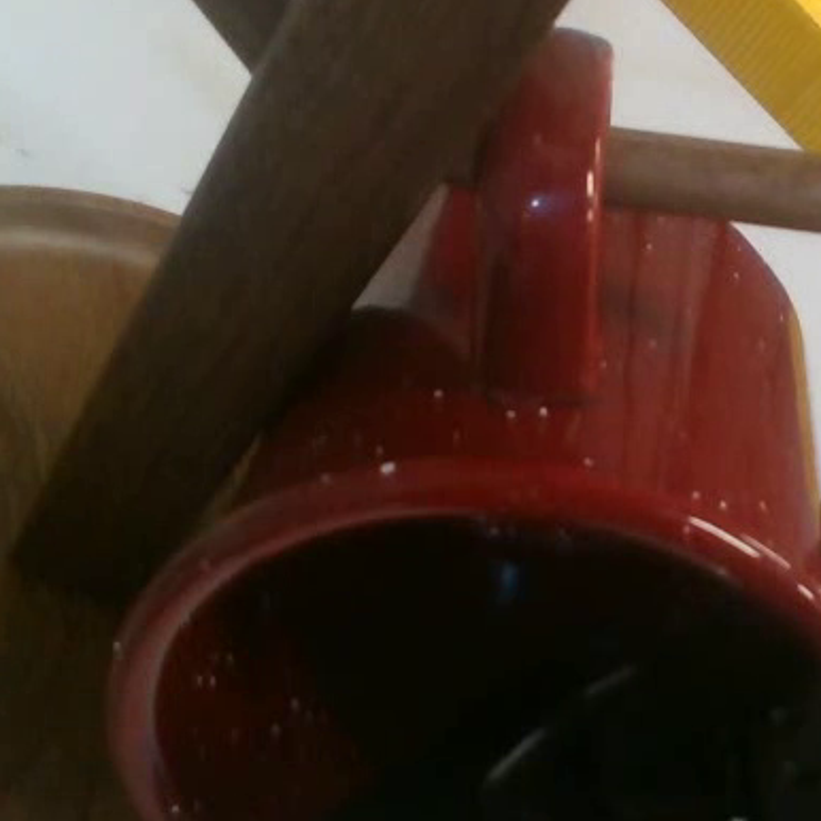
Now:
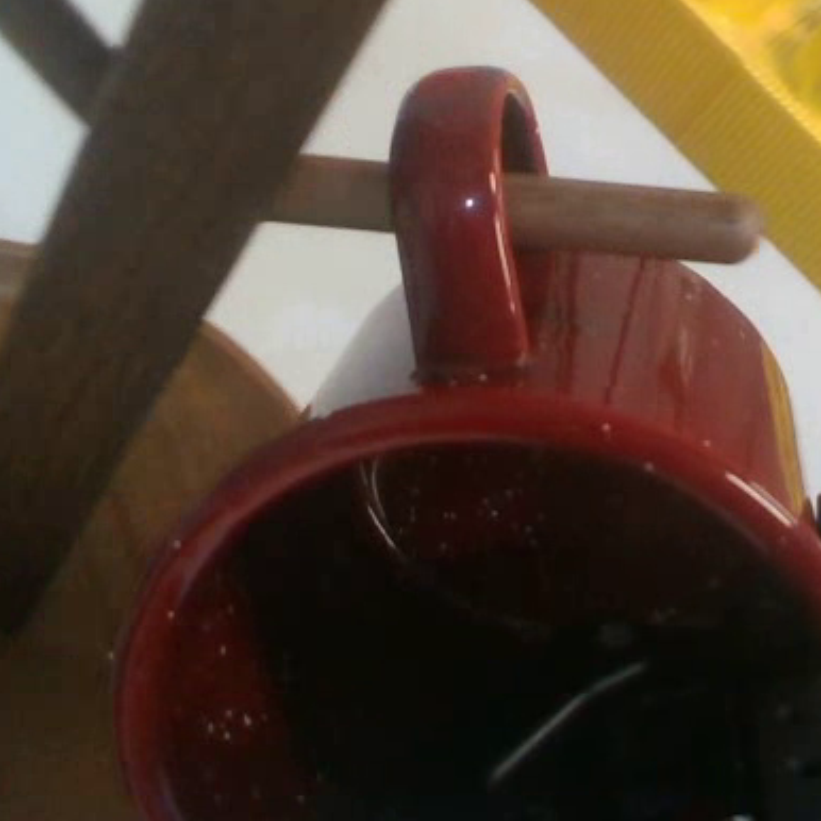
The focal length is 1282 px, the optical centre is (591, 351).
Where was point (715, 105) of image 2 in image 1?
[810, 93]
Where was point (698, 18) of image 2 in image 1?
[796, 1]
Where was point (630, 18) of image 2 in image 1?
[724, 1]
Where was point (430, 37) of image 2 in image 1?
hidden
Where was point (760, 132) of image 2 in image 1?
out of view
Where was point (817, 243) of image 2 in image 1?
out of view
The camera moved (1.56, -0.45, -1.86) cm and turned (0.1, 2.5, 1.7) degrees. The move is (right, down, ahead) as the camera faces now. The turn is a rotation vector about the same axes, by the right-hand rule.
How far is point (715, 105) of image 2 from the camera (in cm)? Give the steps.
In image 1: (810, 93)
Lens distortion: small
Without the rotation = (810, 93) rotated by (-0.1, -2.5, -1.7) degrees = (745, 91)
Disparity in x = 745 - 715 = 30 px
Pixels from centre = 745 - 591 = 154 px
Depth = (focal length × move right - pixels from centre × move ahead) / disparity = (1282 × 1.56 - 154 × (-1.86)) / 30 = (1999.92 - (-286.44)) / 30 = 2286.36 / 30 = 76.2 cm
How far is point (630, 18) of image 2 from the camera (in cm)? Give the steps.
In image 1: (724, 1)
Lens distortion: small
Without the rotation = (724, 1) rotated by (-0.1, -2.5, -1.7) degrees = (657, 2)
Disparity in x = 657 - 630 = 27 px
Pixels from centre = 657 - 591 = 66 px
Depth = (focal length × move right - pixels from centre × move ahead) / disparity = (1282 × 1.56 - 66 × (-1.86)) / 27 = (1999.92 - (-122.76)) / 27 = 2122.68 / 27 = 78.6 cm
